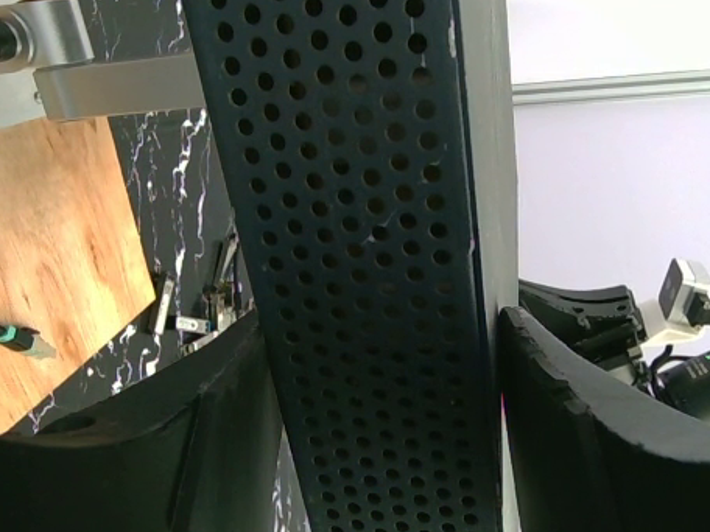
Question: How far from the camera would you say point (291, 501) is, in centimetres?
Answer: I'd estimate 87.7 cm.

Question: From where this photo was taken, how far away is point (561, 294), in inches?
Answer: 19.3 in.

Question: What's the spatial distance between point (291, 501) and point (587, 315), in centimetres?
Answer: Around 57.5 cm.

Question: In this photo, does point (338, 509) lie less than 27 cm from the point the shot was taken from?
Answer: yes

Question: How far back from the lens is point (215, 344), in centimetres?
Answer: 11.1 cm.

